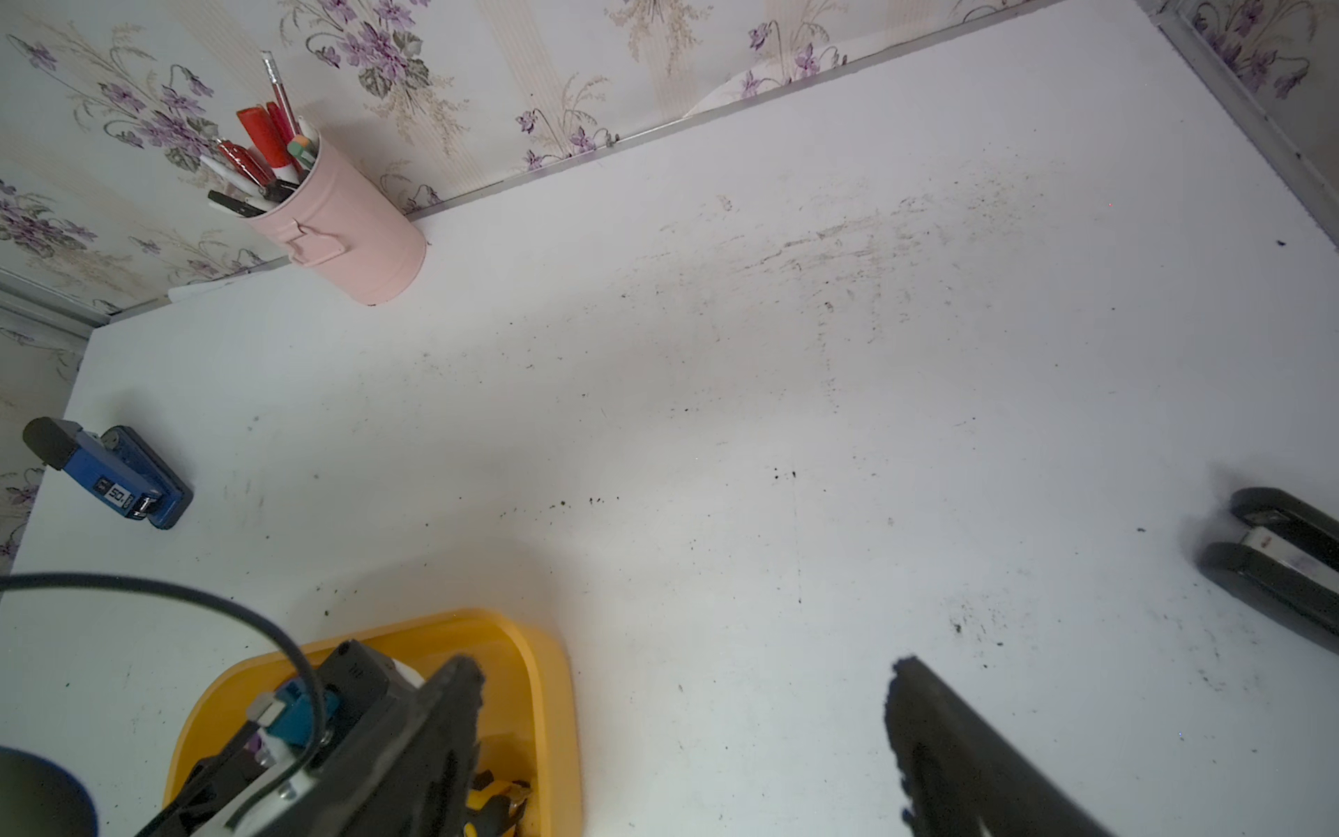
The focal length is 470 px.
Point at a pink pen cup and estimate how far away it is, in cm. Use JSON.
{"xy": [337, 224], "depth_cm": 39.2}
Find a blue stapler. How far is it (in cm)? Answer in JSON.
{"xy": [141, 495], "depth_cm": 41.1}
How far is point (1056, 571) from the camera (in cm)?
26.9
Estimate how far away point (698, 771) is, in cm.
27.6
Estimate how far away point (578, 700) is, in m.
0.303
